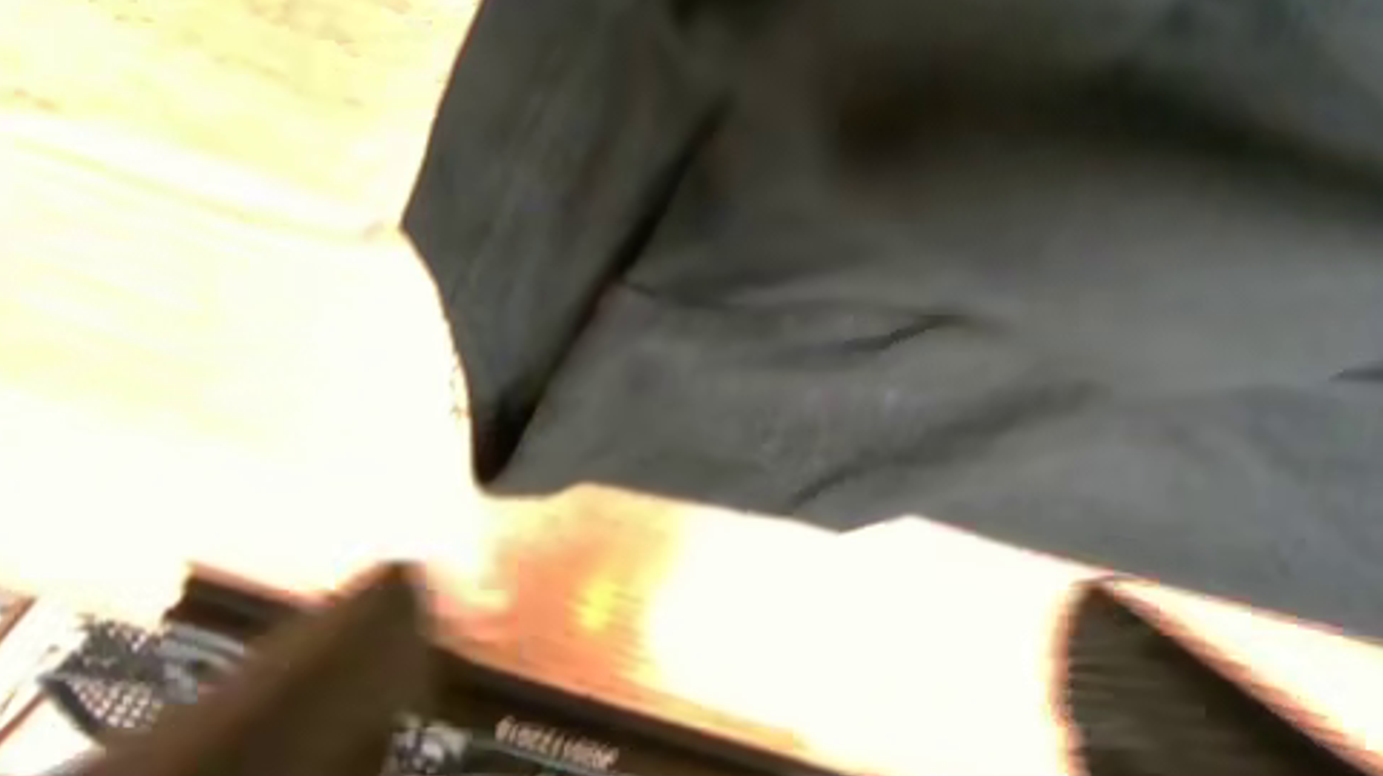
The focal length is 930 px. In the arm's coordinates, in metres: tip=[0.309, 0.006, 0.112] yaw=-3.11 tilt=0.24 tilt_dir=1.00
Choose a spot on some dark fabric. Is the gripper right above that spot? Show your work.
Dark fabric: at (1043, 184)
Spot straight below the gripper: (832, 91)
Gap right in the picture ≈ 0.045 m
Gap up in the picture ≈ -0.017 m
Picture right, in the arm's axes = (cos(yaw), sin(yaw)) = (cos(-3.11), sin(-3.11)) = (-1.000, -0.032)
Picture up, in the arm's axes = (-sin(yaw), cos(yaw)) = (0.032, -1.000)
Move = gap right × picture right + gap up × picture up = 0.045 × (-1.000, -0.032) + (-0.017) × (0.032, -1.000) = (-0.046, 0.016) m
Target = tip + move = (0.309, 0.006) + (-0.046, 0.016) = (0.263, 0.022) m
Distance to move = √((-0.046)² + 0.016²) = 0.049 m
Lined up (within 0.02 m)? 0.049 ≥ 0.02, so no
